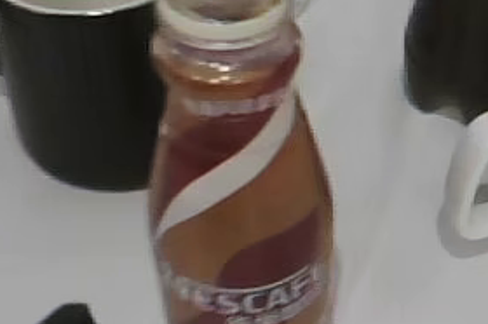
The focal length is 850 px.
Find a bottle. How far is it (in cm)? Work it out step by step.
Position in the image: (239, 194)
Endpoints: (156, 154), (318, 150)
Size in the image = √((318 - 156)² + (154 - 150)²) = 162 px
Real size ≈ 4.4 cm
Depth = focal length × real size / size in the image = 850 × 4.4 / 162 = 23.1 cm
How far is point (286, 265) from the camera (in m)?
0.242
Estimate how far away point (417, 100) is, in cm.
38.9
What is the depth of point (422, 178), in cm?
36.3
